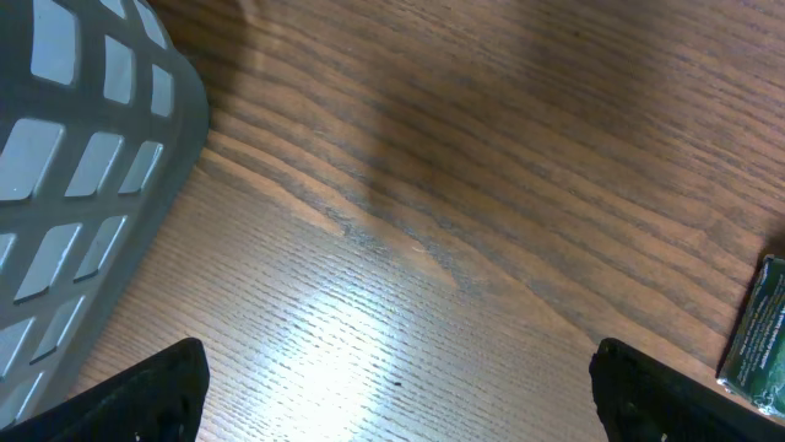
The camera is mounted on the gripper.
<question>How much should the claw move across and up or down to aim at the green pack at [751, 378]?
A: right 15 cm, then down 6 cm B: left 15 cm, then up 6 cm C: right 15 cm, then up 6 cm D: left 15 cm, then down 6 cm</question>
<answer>A</answer>
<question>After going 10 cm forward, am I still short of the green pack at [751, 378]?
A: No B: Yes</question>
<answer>A</answer>
